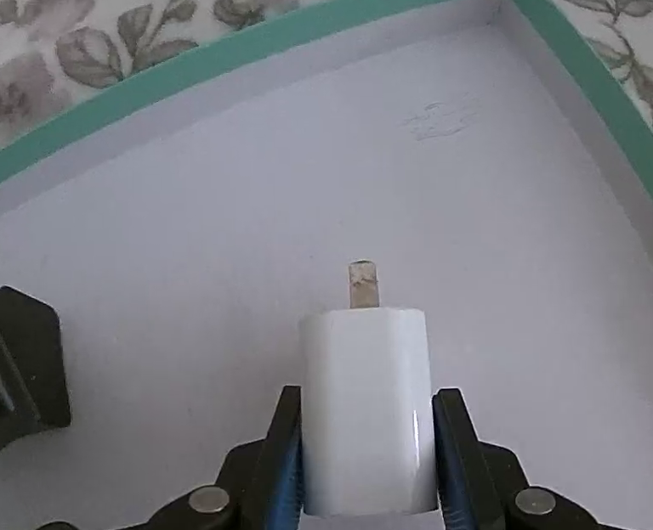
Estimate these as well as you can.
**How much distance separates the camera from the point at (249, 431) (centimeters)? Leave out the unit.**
14

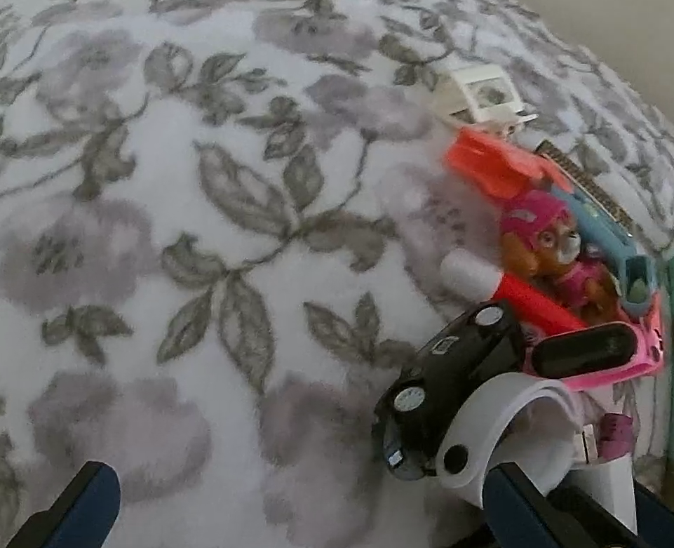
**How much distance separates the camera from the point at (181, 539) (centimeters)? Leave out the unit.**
11

